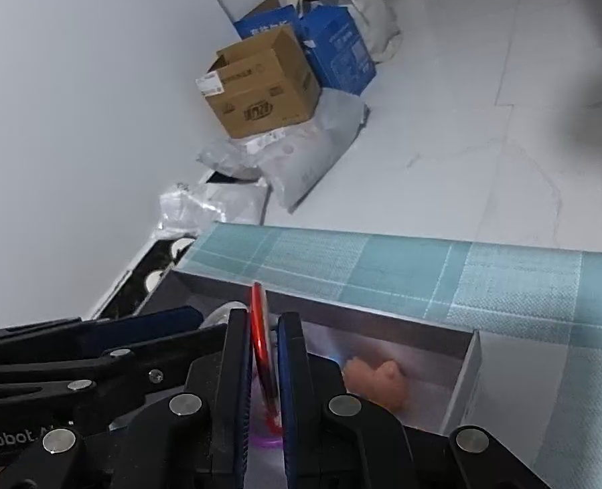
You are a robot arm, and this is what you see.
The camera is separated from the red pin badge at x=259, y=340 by 11 cm.
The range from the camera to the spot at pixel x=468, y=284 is 22 cm.
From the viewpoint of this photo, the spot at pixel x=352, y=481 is 7 cm away.
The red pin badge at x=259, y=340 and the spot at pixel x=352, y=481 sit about 5 cm from each other.
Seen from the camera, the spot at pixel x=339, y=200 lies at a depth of 99 cm.
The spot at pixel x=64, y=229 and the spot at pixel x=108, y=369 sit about 94 cm from each other.
